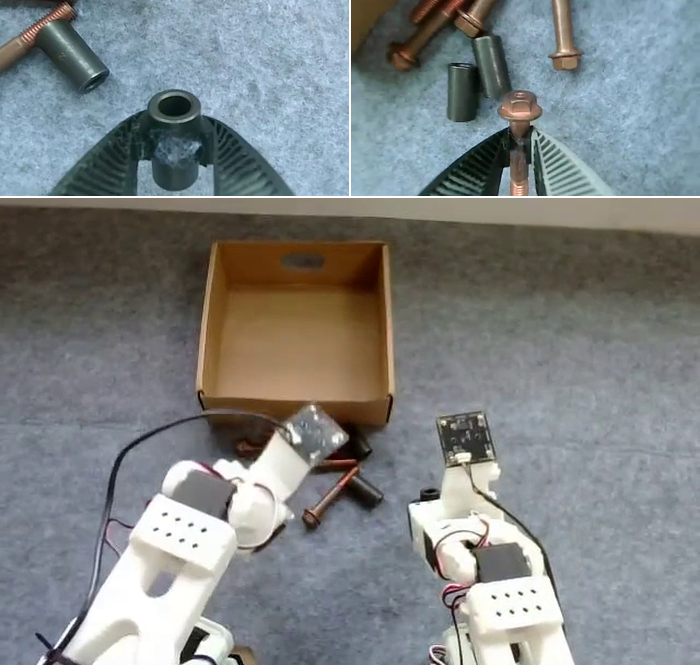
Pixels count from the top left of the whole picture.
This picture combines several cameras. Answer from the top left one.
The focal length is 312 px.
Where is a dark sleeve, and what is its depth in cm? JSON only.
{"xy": [174, 106], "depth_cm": 11.4}
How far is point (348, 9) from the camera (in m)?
0.16
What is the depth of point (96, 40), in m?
0.16
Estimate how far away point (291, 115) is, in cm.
15.4
